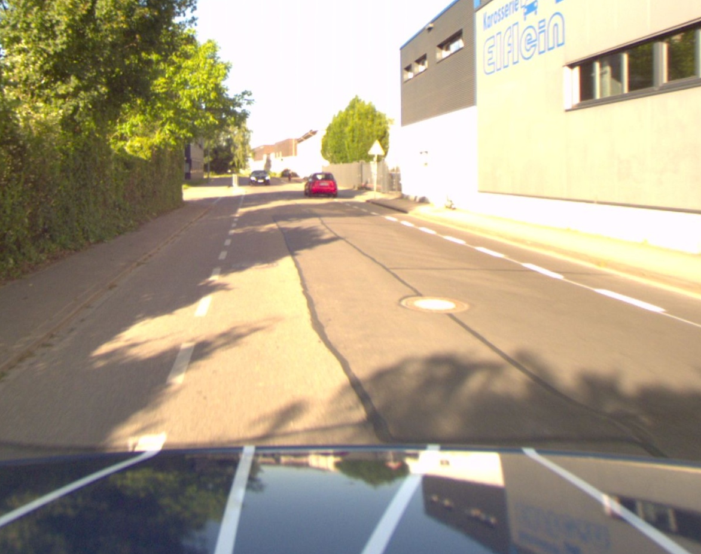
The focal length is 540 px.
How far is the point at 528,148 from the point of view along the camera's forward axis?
1657 cm

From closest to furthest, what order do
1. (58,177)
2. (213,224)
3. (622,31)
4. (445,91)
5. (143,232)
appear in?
(58,177), (622,31), (143,232), (213,224), (445,91)

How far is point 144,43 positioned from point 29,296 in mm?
5540

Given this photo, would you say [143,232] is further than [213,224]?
No

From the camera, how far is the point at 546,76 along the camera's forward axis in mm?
15292

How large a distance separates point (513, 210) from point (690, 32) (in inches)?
312

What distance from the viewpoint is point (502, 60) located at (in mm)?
17762

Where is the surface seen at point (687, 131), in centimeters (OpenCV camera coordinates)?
(603, -275, 1099)

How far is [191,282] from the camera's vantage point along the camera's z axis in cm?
857

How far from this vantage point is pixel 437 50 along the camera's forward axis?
23571 millimetres

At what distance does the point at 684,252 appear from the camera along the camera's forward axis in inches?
453

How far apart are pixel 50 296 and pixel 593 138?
40.3 feet

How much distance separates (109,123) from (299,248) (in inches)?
212

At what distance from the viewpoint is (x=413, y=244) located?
13.7 metres

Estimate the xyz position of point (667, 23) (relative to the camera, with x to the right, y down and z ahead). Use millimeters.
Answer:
(5960, -4898, 11010)

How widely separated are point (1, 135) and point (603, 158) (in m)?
12.5

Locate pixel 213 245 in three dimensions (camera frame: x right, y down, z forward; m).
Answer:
(-3.29, -0.71, 12.62)

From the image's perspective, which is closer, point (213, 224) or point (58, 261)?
point (58, 261)

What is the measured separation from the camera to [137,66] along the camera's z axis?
1085 cm

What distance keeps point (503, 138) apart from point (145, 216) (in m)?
12.0

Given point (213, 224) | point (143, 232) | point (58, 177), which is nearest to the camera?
point (58, 177)

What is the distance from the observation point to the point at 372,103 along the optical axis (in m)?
43.9

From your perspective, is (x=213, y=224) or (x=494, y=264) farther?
(x=213, y=224)
